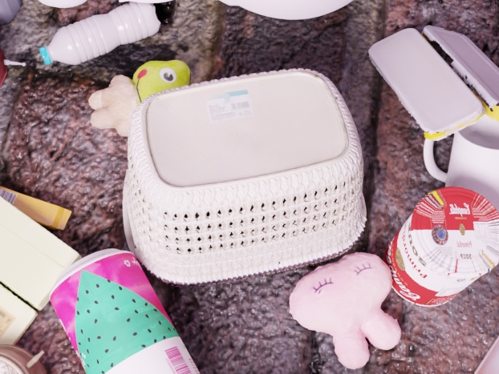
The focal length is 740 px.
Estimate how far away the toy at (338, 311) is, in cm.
72.1
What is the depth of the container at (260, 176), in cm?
72.2
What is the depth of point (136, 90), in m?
0.782
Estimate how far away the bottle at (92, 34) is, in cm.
83.3
